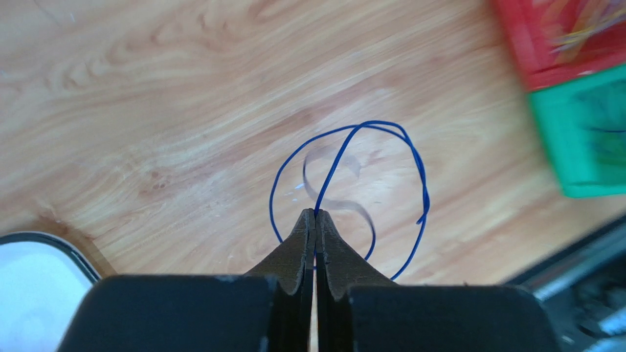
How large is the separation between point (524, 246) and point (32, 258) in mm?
481

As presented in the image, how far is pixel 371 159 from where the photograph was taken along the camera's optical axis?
1.000 feet

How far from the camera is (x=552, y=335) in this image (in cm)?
3.0

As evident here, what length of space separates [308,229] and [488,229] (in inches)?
11.87

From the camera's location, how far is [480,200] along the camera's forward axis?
337 mm

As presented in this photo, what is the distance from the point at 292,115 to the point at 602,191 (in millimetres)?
304

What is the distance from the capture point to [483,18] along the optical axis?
0.980 ft

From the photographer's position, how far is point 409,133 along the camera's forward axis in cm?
30.7

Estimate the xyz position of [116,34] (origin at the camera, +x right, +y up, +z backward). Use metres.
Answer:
(-0.157, 0.113, -0.246)

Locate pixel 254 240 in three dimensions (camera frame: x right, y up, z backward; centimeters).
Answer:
(-5.9, -5.8, -29.8)

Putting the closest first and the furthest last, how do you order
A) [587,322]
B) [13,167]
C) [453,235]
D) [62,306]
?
[13,167]
[62,306]
[453,235]
[587,322]

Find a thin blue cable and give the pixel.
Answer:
(335, 165)

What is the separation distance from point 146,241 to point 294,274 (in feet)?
0.829

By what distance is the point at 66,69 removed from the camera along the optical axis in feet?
0.800

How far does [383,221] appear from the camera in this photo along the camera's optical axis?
0.320 metres

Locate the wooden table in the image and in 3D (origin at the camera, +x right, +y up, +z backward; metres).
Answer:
(147, 110), at (-0.140, 0.057, -0.260)

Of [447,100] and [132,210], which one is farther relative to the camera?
[447,100]

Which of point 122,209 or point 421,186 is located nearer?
point 122,209

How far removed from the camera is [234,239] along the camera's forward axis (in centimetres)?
29.5
